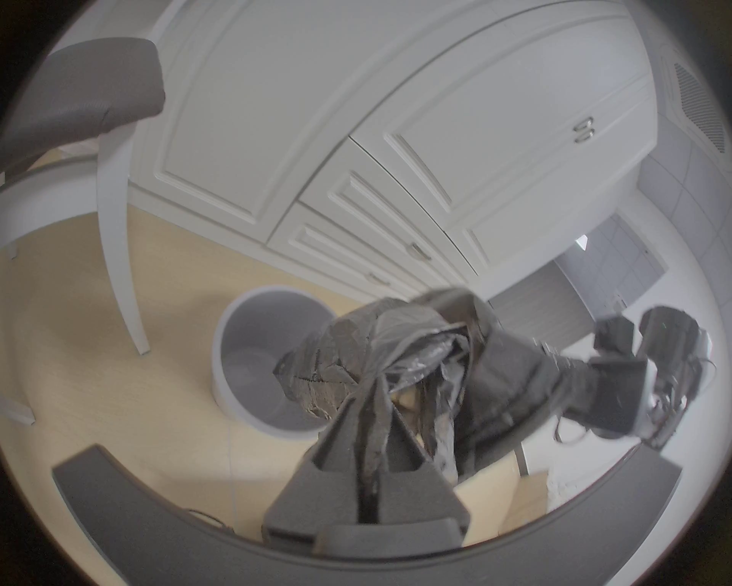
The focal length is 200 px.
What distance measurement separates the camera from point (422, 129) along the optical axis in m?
0.337

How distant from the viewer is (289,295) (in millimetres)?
316

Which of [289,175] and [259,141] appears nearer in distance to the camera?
[259,141]

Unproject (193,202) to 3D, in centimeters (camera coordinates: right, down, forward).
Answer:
(-42.8, -22.9, 36.9)

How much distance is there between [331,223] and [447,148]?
0.345m

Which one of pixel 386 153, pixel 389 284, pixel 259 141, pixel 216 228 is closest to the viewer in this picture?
pixel 259 141

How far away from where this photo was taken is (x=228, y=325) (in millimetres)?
224

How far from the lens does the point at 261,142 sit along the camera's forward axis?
31.1 centimetres

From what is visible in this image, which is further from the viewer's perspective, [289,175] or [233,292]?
[233,292]

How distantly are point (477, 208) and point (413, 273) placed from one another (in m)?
0.316

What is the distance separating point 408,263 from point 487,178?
0.364 m

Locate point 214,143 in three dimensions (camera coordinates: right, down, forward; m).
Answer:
(-0.312, -0.311, 0.282)

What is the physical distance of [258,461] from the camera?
0.298 m

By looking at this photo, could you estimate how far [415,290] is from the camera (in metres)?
0.824

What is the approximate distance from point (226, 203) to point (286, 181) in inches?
6.59

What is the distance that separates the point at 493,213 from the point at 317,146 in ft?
1.830

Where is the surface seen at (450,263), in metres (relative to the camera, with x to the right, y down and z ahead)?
(0.320, -0.115, 0.699)

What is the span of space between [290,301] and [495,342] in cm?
30.7

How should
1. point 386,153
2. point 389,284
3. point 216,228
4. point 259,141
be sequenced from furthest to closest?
point 389,284 > point 216,228 > point 386,153 > point 259,141

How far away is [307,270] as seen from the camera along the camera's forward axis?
2.117ft

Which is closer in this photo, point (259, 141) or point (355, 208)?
point (259, 141)

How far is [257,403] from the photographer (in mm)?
361

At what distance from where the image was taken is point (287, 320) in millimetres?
363
